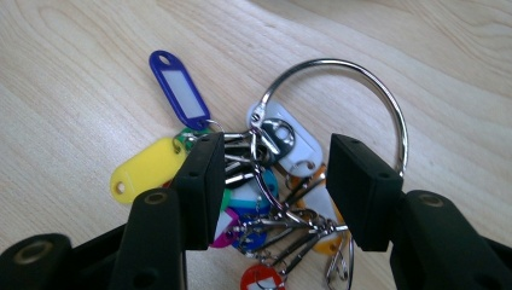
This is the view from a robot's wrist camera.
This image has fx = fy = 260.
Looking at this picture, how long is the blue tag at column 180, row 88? Based on the photo, the length of the blue tag at column 180, row 88 is estimated at 47 mm.
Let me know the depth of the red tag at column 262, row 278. In this image, the depth of the red tag at column 262, row 278 is roughly 135 mm.
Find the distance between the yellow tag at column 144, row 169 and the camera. The estimated depth of the yellow tag at column 144, row 169 from the camera is 136 mm.
